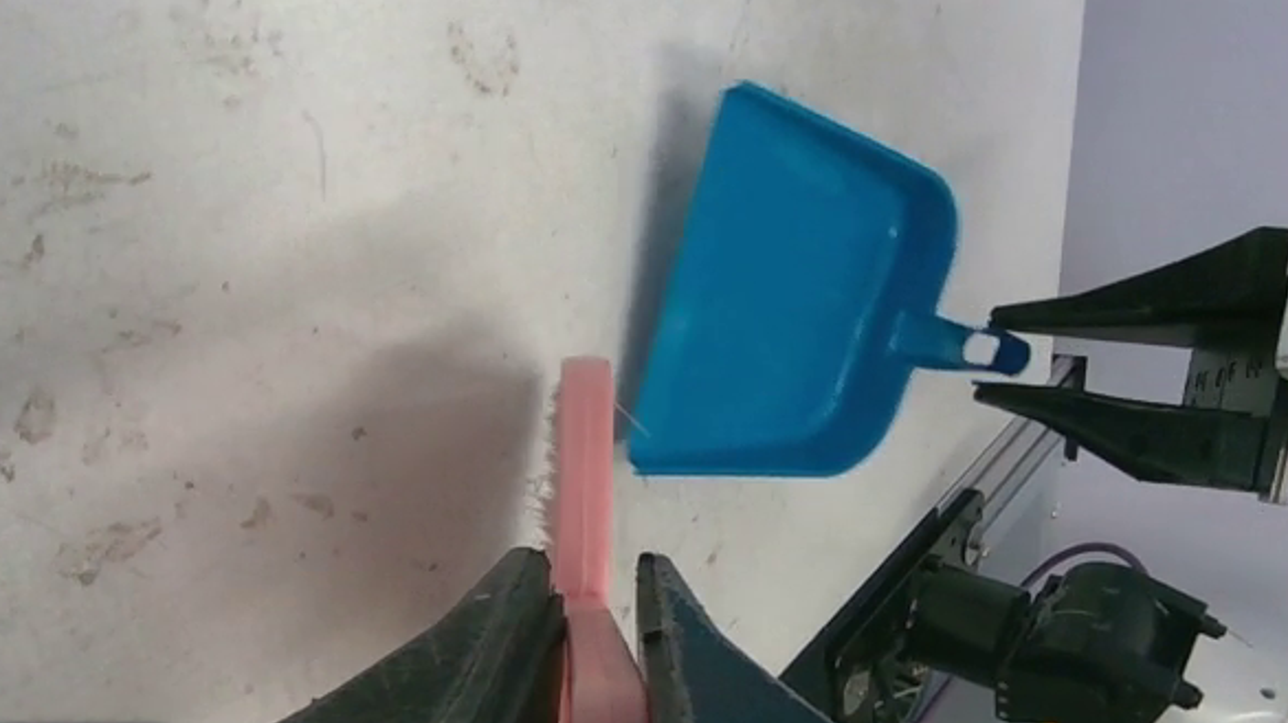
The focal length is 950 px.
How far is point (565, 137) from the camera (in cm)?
27.8
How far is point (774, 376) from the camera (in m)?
0.364
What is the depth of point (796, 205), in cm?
34.4
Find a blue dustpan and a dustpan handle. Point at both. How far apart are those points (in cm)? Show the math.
Blue dustpan: at (803, 326), depth ≈ 36.4 cm
Dustpan handle: at (924, 339), depth ≈ 36.8 cm
Difference across the image ≈ 4.8 cm
Depth difference = 36.8 - 36.4 = 0.4 cm
Straight-line distance = √(difference across the image² + depth difference²) = √(4.8² + 0.4²) = 4.8 cm
